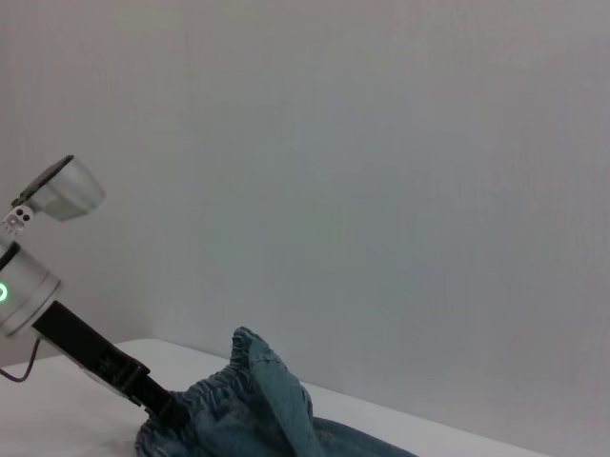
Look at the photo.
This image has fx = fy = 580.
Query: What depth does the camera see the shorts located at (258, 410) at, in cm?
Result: 47.2
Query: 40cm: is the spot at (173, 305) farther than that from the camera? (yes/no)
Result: yes
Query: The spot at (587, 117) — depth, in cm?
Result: 42.0
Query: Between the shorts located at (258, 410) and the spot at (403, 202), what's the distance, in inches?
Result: 9.0
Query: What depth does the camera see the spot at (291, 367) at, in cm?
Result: 68.1
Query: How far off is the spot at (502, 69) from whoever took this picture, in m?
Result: 0.461
